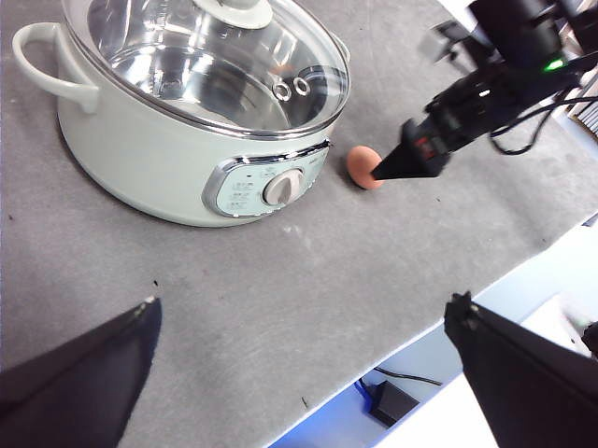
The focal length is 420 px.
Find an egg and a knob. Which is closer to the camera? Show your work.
Egg: at (364, 159), depth: about 51.5 cm
Knob: at (283, 190), depth: about 35.5 cm
Depths: 35.5 < 51.5
Answer: knob
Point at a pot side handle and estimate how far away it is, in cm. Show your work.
Location: (84, 92)
Edges: (35, 83), (75, 60)
Apparent span = sqrt((75 - 35)^2 + (83 - 60)^2) = 46 px
Real span: about 3.3 cm
Distance from the camera = focal length * real span / apparent span = 420 * 3.3 / 46 = 30.1 cm
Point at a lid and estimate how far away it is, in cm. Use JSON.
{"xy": [169, 58], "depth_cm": 42.1}
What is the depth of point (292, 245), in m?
0.438
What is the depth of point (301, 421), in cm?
33.9
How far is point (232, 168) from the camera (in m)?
0.317
